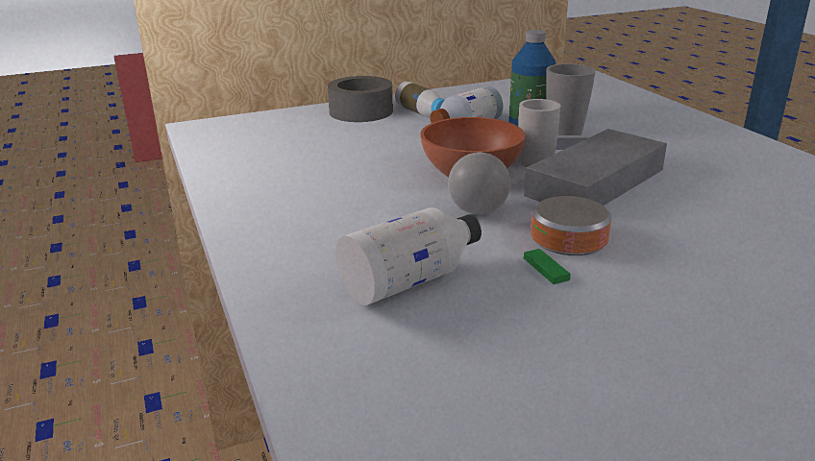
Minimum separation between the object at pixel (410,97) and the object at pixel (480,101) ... 0.016 m
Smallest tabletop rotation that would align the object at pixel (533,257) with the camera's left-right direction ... 67 degrees
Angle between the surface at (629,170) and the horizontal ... 89 degrees
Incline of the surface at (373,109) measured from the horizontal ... 90 degrees
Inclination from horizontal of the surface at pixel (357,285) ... 90 degrees
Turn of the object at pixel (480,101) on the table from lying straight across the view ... 43 degrees
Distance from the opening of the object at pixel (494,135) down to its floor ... 0.050 m
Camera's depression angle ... 27 degrees
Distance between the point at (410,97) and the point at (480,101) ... 0.133 m
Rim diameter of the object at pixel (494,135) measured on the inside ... 0.128 m
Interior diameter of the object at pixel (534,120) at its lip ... 0.047 m
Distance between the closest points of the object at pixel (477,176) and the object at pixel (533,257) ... 0.089 m
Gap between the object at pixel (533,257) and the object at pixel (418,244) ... 0.051 m
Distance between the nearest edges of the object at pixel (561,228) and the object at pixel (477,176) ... 0.040 m
